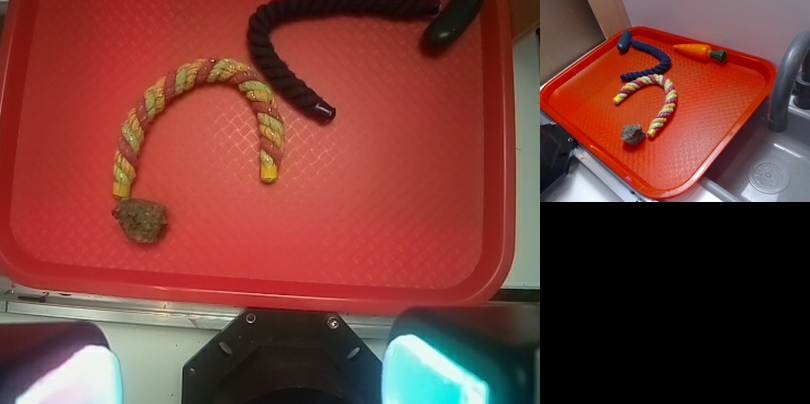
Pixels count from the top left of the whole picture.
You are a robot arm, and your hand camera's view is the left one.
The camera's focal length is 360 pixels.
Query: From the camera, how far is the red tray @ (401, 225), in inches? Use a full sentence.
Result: The distance from the camera to the red tray @ (401, 225) is 11.1 inches.
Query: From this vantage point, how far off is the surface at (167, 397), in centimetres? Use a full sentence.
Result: The z-distance from the camera to the surface at (167, 397) is 26.5 centimetres.
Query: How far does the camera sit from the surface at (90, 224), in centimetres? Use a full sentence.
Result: The camera sees the surface at (90, 224) at a depth of 27.0 centimetres.
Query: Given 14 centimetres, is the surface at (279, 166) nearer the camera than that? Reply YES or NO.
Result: NO.
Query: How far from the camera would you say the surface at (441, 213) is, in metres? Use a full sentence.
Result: Looking through the camera, the surface at (441, 213) is about 0.286 metres away.
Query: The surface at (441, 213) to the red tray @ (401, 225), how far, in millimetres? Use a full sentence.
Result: The 3D distance between the surface at (441, 213) and the red tray @ (401, 225) comes to 34 millimetres.
